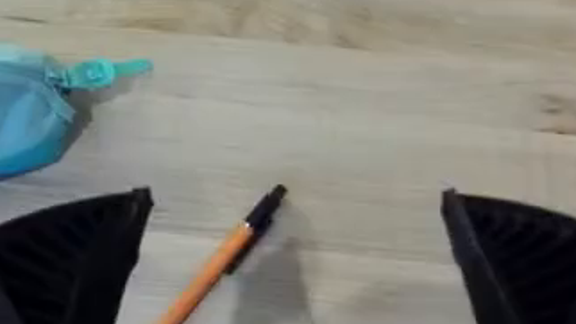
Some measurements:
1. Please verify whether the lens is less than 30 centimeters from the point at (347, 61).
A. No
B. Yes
A.
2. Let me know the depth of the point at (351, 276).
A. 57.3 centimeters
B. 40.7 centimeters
B.
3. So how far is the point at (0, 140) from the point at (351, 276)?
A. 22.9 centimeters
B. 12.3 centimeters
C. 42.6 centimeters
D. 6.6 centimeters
A.
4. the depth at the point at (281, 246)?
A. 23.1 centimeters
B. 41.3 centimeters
B.
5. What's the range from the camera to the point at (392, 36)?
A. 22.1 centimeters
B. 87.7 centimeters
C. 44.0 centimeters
C.
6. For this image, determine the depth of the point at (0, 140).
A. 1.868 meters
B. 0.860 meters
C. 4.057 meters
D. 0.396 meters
D.
